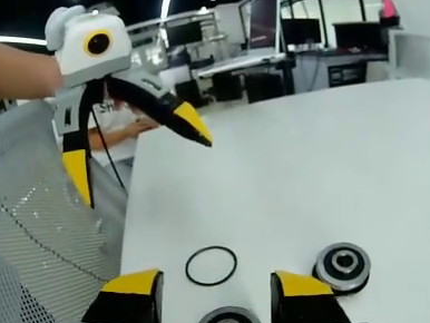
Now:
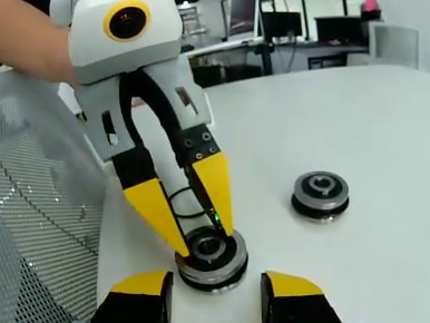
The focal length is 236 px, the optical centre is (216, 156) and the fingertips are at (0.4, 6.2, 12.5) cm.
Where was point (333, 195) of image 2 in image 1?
[356, 275]
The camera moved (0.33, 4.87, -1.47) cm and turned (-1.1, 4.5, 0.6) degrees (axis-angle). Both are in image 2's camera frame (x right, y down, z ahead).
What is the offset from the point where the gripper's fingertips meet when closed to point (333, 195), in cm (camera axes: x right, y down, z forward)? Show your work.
Match in image 1: (356, 275)
Lens distortion: too large to triangulate
Estimated depth ≈ 14.6 cm
Right of the camera ≈ 8.0 cm
Down from the camera ≈ 2.7 cm
From the fingertips = (right, down, depth) − fingertips = (8.0, 2.7, 14.6) − (0.4, 6.2, 12.5) = (7.6, -3.5, 2.1) cm
Between the fingers? no
